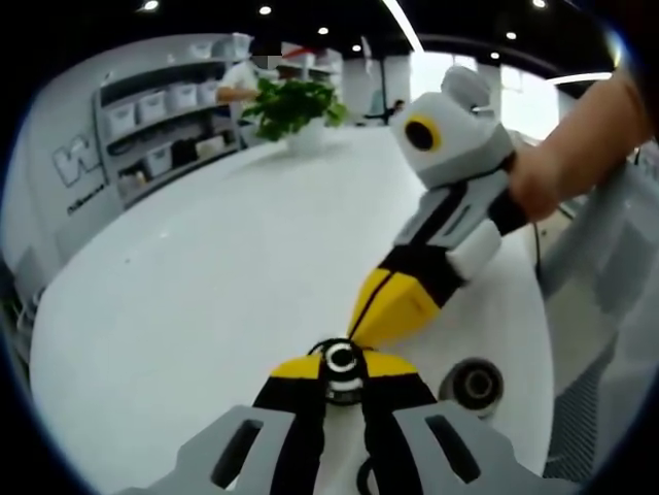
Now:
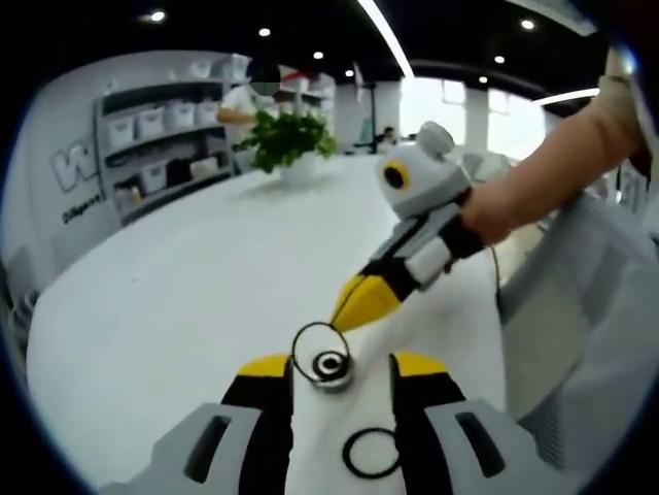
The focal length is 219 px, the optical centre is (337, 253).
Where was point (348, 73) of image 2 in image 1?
[355, 48]
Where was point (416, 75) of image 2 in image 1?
[426, 50]
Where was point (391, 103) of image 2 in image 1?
[401, 77]
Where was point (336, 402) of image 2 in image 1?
[351, 414]
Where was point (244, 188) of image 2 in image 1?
[250, 160]
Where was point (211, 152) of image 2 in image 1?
[217, 130]
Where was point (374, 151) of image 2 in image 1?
[386, 123]
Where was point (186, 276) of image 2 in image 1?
[180, 254]
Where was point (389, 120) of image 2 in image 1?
[400, 93]
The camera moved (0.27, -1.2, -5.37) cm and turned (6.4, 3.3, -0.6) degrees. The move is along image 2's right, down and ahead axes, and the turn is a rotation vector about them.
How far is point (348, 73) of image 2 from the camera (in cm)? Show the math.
In image 1: (355, 48)
Lens distortion: too large to triangulate
Estimated depth ≈ 365.8 cm
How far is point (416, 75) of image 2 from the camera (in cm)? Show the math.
In image 1: (426, 50)
Lens distortion: too large to triangulate
Estimated depth ≈ 353.3 cm
